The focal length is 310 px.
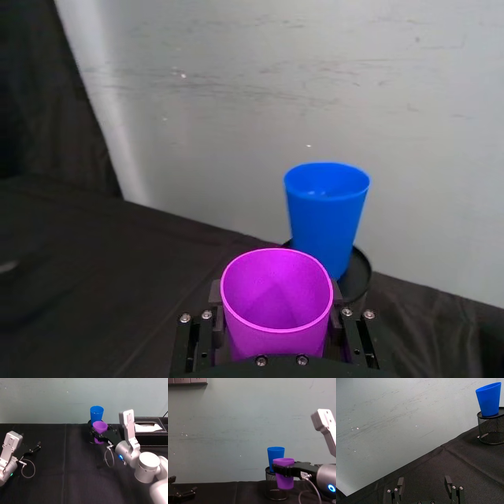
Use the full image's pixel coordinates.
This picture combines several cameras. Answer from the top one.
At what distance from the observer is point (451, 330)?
1.014 feet

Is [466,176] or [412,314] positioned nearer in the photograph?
[412,314]

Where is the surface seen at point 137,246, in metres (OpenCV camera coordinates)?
(-0.167, 0.083, 0.455)

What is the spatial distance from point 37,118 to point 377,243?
2.815ft

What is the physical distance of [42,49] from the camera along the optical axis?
0.710 meters

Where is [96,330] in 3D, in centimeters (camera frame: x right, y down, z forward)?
(-16.7, 15.2, 33.1)

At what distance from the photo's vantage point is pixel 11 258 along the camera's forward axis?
0.448 metres

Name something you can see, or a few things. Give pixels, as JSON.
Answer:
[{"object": "purple cup", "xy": [275, 302]}]

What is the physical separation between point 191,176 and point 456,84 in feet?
2.129

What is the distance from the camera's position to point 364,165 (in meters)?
0.636

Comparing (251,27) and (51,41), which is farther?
(51,41)

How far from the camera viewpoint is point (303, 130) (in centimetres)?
66.5

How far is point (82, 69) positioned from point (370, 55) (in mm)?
762

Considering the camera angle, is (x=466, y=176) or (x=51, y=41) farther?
(x=51, y=41)

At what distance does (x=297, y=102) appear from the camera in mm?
643

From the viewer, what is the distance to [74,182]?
32.79 inches

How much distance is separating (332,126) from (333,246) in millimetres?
452

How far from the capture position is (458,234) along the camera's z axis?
0.610 metres
